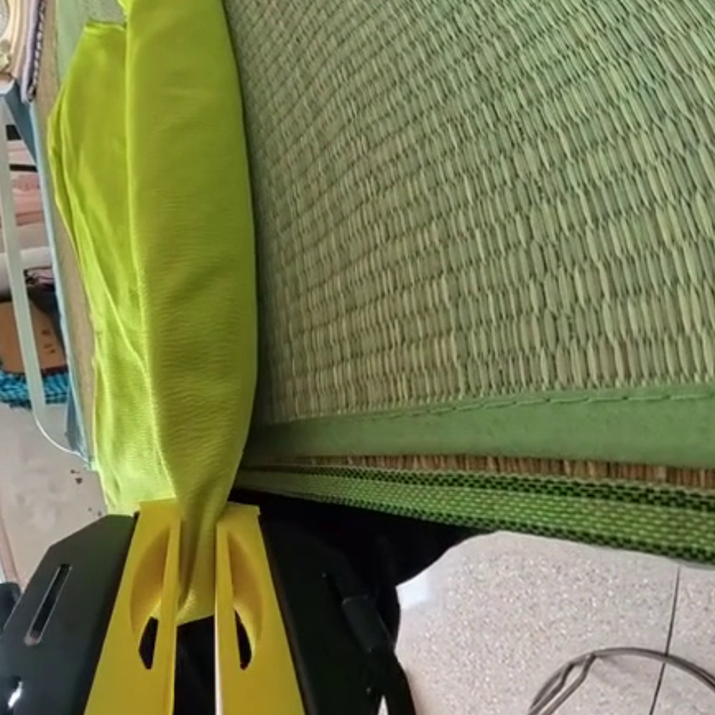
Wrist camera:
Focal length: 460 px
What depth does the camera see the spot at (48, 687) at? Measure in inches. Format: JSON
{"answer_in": 1.8}
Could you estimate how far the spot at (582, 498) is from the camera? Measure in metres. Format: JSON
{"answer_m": 0.089}
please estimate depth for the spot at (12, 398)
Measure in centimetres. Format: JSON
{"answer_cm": 196.6}
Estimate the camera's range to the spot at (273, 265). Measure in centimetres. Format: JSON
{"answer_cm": 17.4}
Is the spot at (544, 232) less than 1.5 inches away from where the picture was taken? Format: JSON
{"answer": false}
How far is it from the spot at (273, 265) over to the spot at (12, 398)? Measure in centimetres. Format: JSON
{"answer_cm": 250.0}
